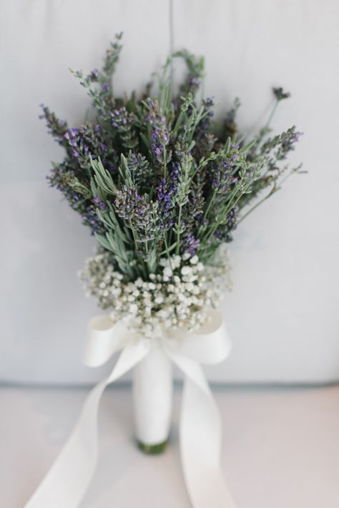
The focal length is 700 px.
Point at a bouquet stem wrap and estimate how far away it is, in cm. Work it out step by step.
Position in the image: (153, 399)
Opposite edges: (150, 451), (154, 340)
Size in the image = √((154 − 150)² + (451 − 340)²) = 111 px
Physical size ≈ 10.2 cm
Distance from the camera = focal length × physical size ÷ size in the image = 700 × 10.2 ÷ 111 = 64.3 cm
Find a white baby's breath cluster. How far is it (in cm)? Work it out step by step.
Position in the image: (158, 292)
Opposite edges: (86, 292), (224, 291)
Size in the image = √((224 − 86)² + (292 − 291)²) = 138 px
Physical size ≈ 11.5 cm
Distance from the camera = focal length × physical size ÷ size in the image = 700 × 11.5 ÷ 138 = 58.3 cm
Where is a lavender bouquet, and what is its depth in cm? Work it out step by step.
Position in the image: (162, 206)
Opposite edges: (154, 449), (177, 52)
Size in the image = √((177 − 154)² + (449 − 52)²) = 398 px
Physical size ≈ 32.4 cm
Distance from the camera = focal length × physical size ÷ size in the image = 700 × 32.4 ÷ 398 = 57.0 cm
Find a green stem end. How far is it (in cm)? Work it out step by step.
Position in the image: (152, 447)
Opposite edges: (138, 447), (166, 446)
Size in the image = √((166 − 138)² + (447 − 446)²) = 28 px
Physical size ≈ 2.6 cm
Distance from the camera = focal length × physical size ÷ size in the image = 700 × 2.6 ÷ 28 = 65.0 cm
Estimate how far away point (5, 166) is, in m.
0.637
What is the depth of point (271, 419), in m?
0.689
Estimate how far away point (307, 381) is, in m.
0.722
